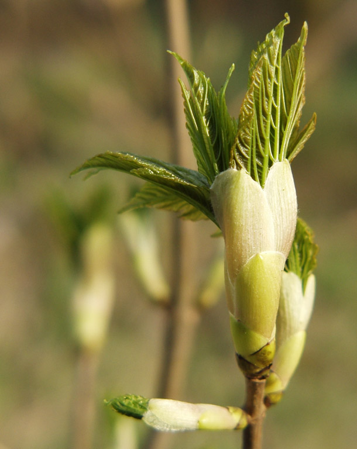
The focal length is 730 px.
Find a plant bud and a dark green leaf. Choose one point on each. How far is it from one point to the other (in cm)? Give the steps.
Plant bud: at (254, 251), depth ≈ 12.3 cm
Dark green leaf: at (158, 176), depth ≈ 12.5 cm
Offset across the image ≈ 2.1 cm
Depth offset = 12.5 − 12.3 = 0.2 cm
Total distance = √(offset across the image² + depth offset²) = √(2.1² + 0.2²) = 2.1 cm
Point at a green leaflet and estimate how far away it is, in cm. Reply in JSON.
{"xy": [272, 106], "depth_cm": 12.8}
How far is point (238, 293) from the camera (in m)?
0.12
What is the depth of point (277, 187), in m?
0.12
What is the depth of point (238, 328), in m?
0.13
